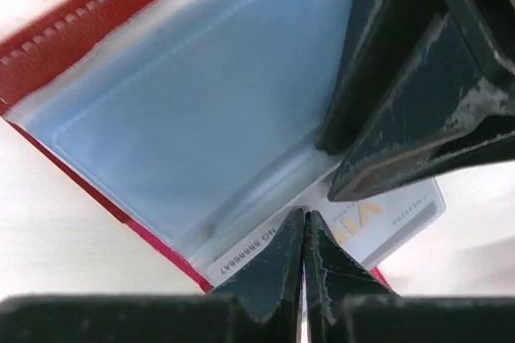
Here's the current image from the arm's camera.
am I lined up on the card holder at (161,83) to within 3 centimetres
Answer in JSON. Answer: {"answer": false}
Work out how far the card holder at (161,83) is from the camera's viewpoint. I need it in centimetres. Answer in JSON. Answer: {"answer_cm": 11.2}
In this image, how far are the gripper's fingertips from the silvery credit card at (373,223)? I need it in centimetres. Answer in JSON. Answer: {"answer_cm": 3.1}
